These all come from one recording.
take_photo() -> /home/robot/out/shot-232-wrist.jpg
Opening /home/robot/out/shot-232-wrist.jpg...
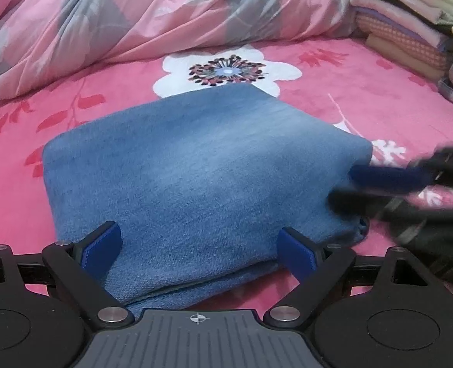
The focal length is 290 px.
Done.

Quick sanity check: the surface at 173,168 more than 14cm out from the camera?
yes
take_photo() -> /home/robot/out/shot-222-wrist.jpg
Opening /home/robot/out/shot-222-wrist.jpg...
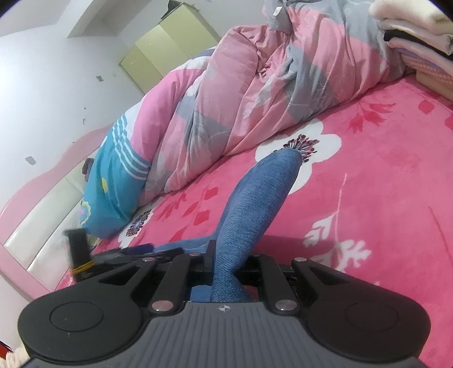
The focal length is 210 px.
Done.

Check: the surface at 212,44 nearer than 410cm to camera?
yes
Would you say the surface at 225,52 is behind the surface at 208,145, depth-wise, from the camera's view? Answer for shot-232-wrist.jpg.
yes
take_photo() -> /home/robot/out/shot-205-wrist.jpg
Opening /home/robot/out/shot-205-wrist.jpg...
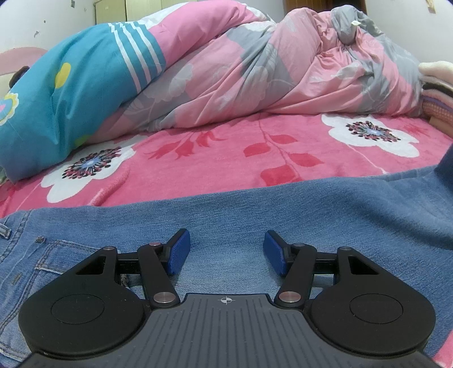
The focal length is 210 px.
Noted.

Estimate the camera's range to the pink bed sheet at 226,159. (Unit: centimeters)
30.3
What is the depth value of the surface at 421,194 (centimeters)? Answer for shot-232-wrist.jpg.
21.8
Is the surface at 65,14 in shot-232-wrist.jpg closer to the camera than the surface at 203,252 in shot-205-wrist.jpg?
no
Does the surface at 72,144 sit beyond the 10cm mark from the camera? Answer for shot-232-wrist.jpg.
yes
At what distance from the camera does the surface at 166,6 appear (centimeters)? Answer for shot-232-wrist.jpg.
47.6
